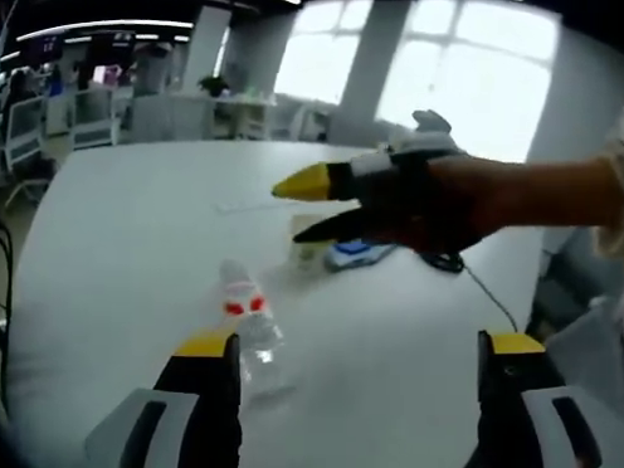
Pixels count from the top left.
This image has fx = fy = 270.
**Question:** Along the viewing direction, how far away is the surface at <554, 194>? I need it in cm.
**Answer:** About 15.3 cm

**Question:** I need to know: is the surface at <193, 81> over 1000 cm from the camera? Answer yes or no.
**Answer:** No

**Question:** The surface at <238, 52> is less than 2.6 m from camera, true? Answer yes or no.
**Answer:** No

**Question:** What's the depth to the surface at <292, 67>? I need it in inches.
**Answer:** About 148.7 in

